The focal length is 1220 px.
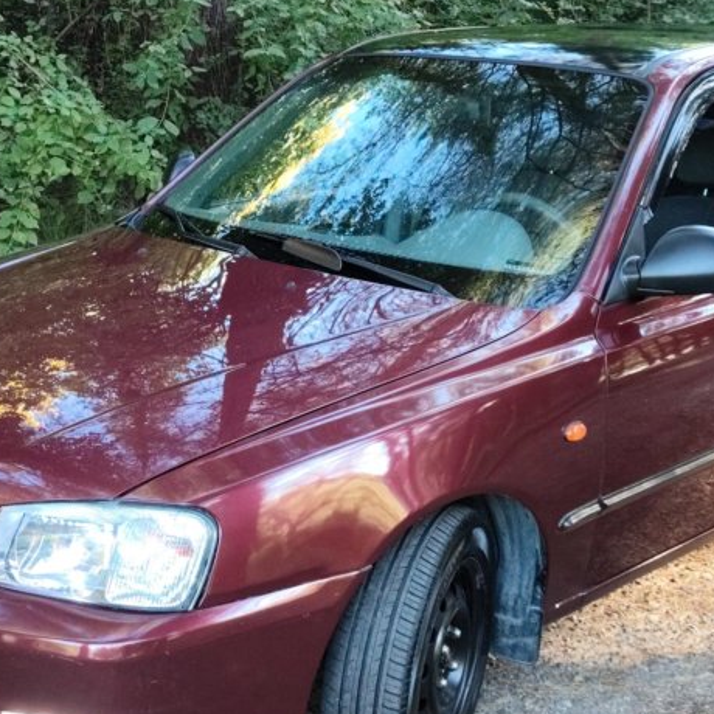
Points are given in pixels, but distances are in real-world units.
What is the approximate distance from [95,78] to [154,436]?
5.64m

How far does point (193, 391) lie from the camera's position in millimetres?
2506

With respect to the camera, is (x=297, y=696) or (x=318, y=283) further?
(x=318, y=283)

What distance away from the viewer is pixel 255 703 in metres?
2.35

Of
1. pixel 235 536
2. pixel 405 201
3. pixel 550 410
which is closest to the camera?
pixel 235 536

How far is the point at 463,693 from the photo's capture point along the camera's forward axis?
113 inches

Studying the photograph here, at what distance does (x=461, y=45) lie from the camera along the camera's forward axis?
12.1ft

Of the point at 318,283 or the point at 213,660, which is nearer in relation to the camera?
the point at 213,660

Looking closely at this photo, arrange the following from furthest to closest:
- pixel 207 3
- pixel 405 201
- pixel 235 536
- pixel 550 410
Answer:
pixel 207 3 → pixel 405 201 → pixel 550 410 → pixel 235 536

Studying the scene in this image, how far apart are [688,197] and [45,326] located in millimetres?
1977

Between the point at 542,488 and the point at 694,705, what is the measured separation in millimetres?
889

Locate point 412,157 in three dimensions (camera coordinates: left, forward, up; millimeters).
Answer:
(-152, 3372, 549)

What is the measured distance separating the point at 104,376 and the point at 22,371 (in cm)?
18

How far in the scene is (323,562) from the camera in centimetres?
235

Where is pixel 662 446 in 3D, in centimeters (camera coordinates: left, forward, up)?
(-79, 313, -23)

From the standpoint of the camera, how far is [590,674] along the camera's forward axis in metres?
3.34

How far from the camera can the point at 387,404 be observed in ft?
8.21

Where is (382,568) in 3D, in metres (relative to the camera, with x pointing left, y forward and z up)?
(-0.05, 2.54, -0.44)

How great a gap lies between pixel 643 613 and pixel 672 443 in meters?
0.78

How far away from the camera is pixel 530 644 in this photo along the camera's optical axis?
299 centimetres

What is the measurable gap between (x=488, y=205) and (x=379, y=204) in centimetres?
30

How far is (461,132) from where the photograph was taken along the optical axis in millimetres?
3365
